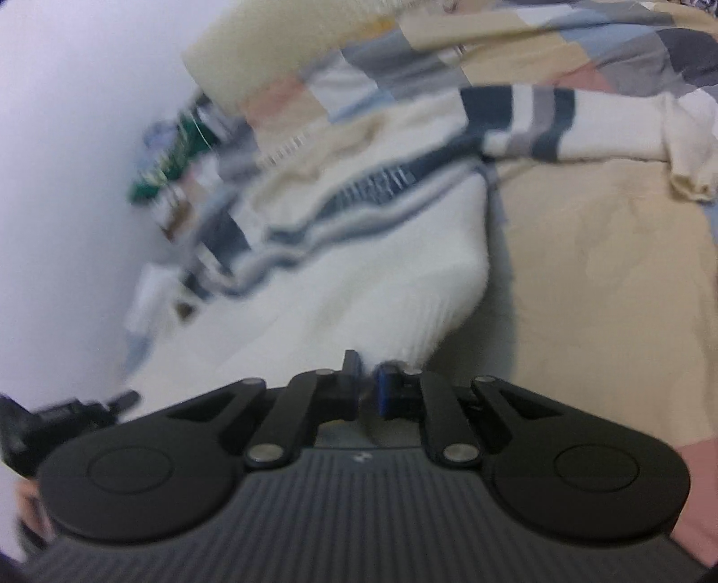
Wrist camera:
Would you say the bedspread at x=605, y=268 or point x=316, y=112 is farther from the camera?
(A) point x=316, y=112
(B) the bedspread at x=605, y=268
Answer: (A) point x=316, y=112
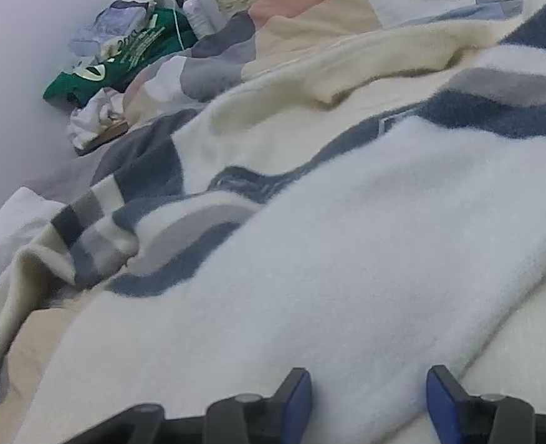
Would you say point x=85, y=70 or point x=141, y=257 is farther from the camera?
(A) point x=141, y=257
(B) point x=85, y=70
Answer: (B) point x=85, y=70
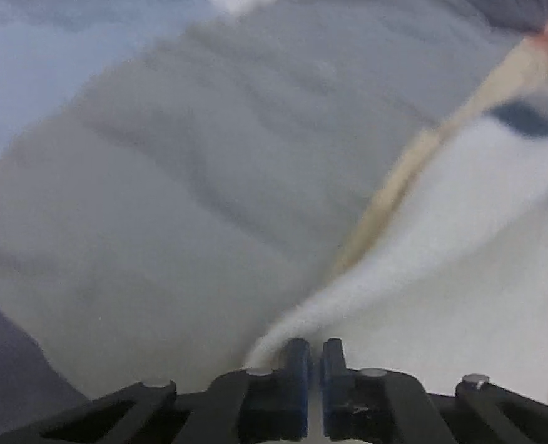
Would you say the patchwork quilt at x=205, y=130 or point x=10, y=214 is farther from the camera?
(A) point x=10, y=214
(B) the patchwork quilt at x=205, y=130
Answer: (B) the patchwork quilt at x=205, y=130
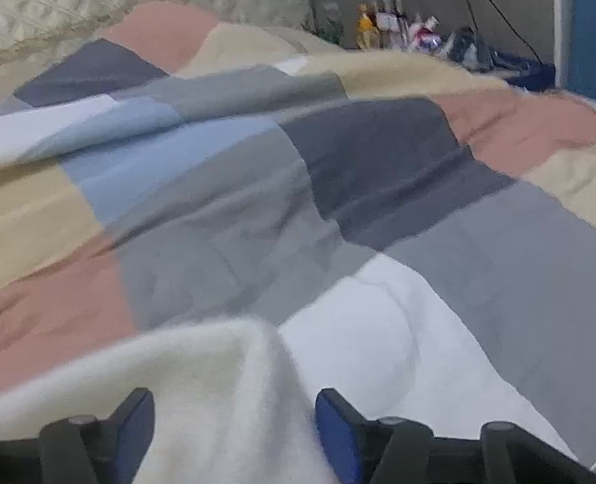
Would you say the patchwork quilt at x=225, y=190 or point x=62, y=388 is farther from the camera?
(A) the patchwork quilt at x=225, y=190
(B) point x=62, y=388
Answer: (A) the patchwork quilt at x=225, y=190
